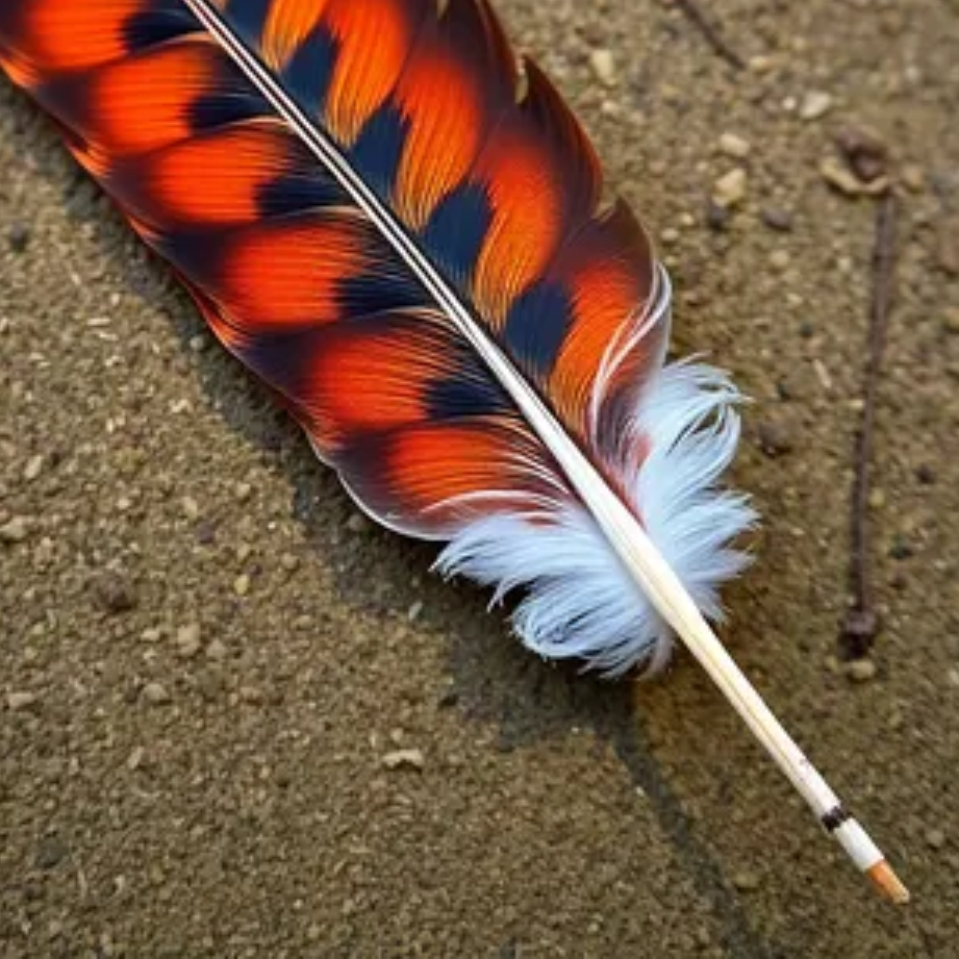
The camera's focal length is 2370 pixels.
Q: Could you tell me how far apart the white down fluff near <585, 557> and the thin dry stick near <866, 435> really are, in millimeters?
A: It's about 33 millimeters.
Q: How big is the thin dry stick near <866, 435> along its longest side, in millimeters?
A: It comes to about 43 millimeters.
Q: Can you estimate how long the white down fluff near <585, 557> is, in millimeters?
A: around 29 millimeters
